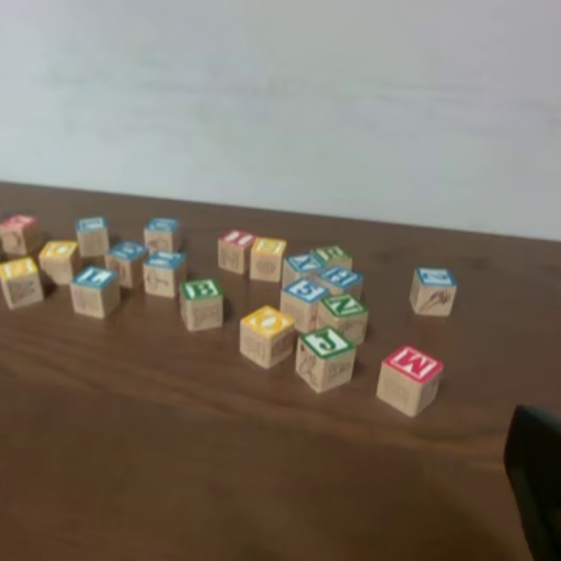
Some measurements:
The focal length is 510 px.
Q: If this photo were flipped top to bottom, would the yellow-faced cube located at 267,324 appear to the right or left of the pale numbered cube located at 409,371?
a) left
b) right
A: a
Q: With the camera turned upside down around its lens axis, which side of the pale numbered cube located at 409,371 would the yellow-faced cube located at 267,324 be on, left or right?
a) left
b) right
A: b
